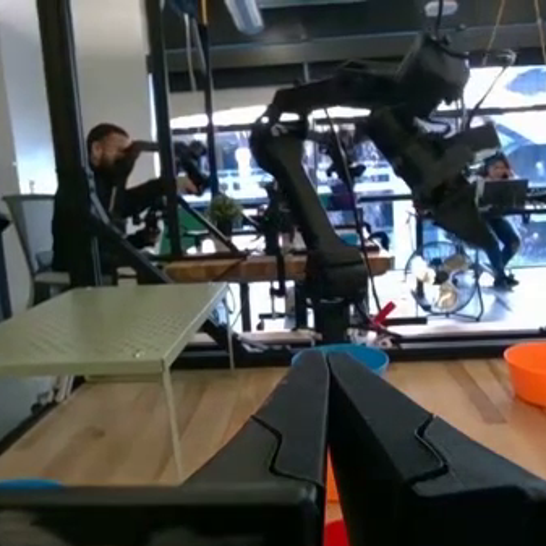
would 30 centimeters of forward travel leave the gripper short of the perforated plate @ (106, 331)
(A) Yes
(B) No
(A) Yes
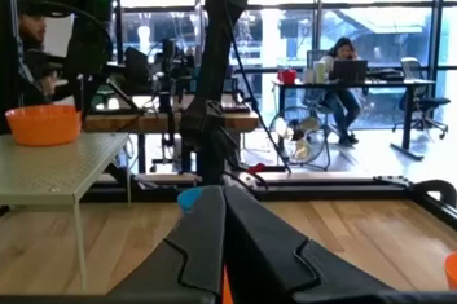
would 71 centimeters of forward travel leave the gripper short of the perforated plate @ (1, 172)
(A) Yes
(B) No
(B) No
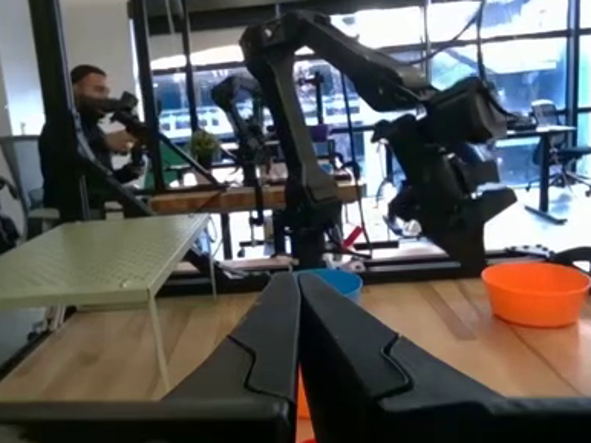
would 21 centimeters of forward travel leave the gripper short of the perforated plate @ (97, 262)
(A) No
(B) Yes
(B) Yes
